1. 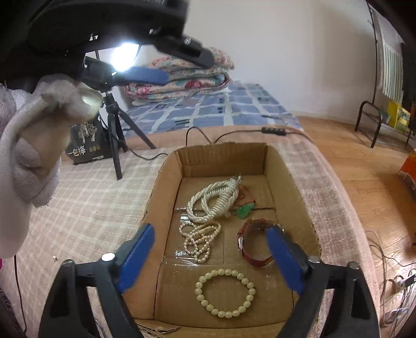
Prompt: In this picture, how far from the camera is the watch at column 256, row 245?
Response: 183 millimetres

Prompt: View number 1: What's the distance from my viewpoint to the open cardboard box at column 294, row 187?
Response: 173 millimetres

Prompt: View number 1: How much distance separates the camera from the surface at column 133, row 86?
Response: 869 millimetres

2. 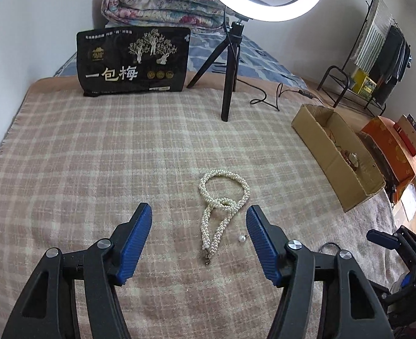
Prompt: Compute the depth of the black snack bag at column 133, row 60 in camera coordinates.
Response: 305 millimetres

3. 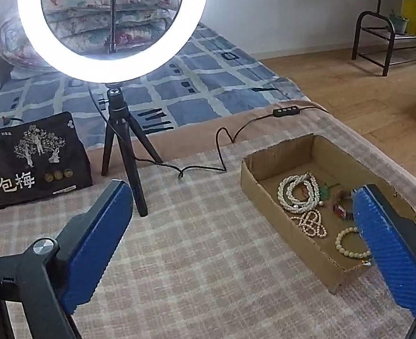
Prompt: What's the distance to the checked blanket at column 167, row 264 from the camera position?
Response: 415 millimetres

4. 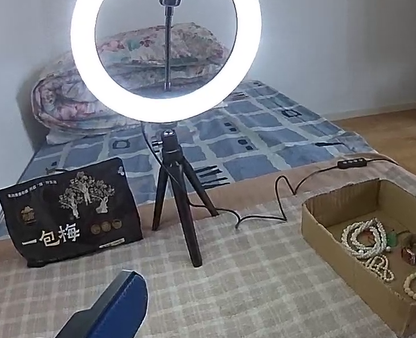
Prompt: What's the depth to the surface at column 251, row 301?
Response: 438 millimetres

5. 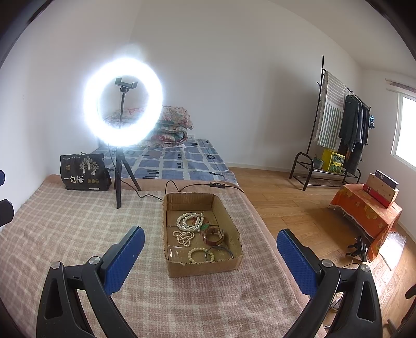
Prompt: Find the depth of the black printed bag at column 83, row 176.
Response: 492 millimetres

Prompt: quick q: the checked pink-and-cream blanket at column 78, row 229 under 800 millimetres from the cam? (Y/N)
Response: Y

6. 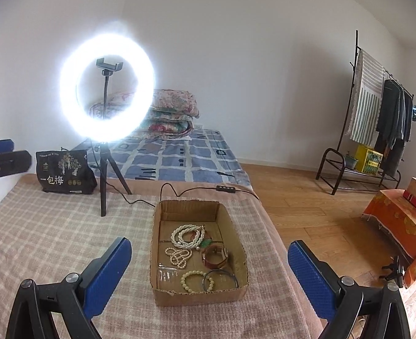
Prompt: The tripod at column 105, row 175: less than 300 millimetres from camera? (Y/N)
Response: N

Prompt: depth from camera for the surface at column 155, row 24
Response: 1274 millimetres

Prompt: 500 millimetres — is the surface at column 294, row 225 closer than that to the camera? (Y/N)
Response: N

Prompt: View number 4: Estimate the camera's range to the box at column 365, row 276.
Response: 374 millimetres

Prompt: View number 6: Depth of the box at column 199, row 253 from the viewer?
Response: 394 millimetres

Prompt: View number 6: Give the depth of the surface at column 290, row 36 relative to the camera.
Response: 1373 millimetres

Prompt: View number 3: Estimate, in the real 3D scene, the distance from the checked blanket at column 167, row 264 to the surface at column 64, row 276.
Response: 354 millimetres

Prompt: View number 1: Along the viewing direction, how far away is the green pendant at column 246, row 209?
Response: 221 millimetres

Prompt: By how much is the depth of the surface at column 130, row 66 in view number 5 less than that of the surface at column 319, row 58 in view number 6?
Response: 1139 millimetres

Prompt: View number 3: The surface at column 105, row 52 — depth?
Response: 381 millimetres

